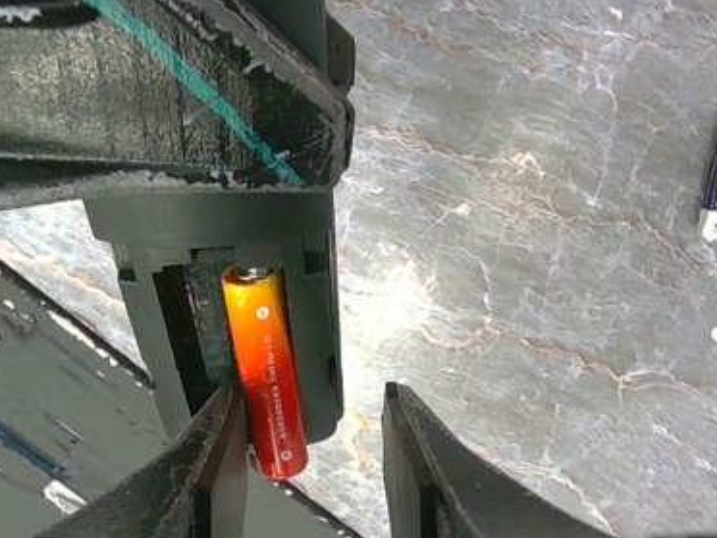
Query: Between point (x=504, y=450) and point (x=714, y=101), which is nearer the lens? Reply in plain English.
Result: Point (x=714, y=101) is closer.
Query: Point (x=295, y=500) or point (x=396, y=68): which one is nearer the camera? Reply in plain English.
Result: That's point (x=396, y=68).
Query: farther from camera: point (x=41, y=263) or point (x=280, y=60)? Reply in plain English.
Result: That's point (x=41, y=263).
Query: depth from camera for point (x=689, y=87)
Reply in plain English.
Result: About 234 millimetres.
